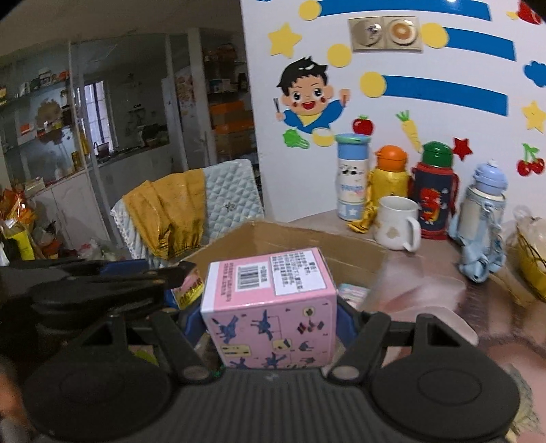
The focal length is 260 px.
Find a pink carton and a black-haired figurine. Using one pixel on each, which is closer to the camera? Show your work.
Pink carton: at (268, 309), depth: about 10.6 cm
Black-haired figurine: at (307, 94), depth: about 55.9 cm
Comparison: 10.6 < 55.9
Closer to the camera: pink carton
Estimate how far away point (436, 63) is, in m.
0.341
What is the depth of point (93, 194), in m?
1.691
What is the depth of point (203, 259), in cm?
31.5
